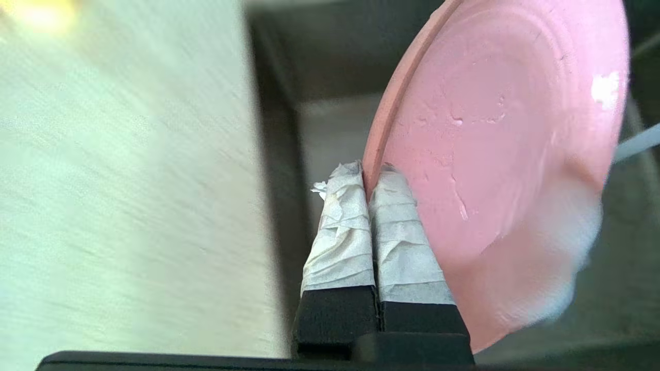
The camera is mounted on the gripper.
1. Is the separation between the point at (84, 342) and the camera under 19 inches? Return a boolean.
true
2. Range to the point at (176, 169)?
approx. 11.1 inches
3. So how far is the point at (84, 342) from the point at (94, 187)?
approx. 4.8 inches
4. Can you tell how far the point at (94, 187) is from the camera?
approx. 11.0 inches
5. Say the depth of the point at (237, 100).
approx. 11.6 inches
